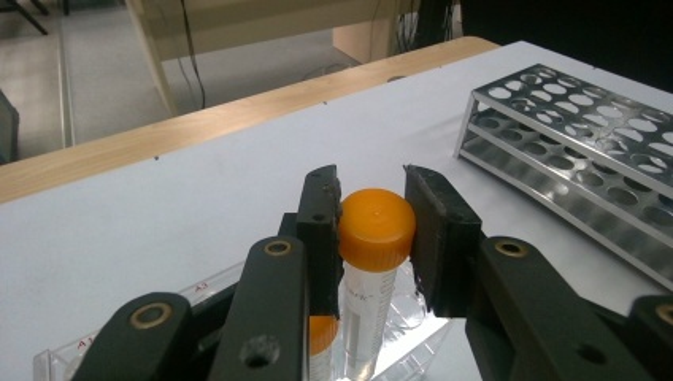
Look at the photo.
Q: Does the metal rack seen at (572,135) sit beyond the 20 inches mark from the camera?
A: No
Q: Give me the direct distance from the spot at pixel (445,96) to the spot at pixel (159,27). Measure in inches. Leave out the unit.
A: 50
Q: Measure the spot at pixel (216,178) to the metal rack seen at (572,135), straight line. Measure in inches. Leave out the unit.
A: 12
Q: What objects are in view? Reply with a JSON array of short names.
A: ["orange-capped clear tubes", "clear plastic holder", "metal rack", "white table", "black gripper jaws"]
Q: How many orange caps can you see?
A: I can see two orange caps.
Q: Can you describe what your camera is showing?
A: My black gripper jaws are around the orange cap of a clear tube above a white table, with another orange-capped tube and a clear plastic holder below and a metal rack to the right.
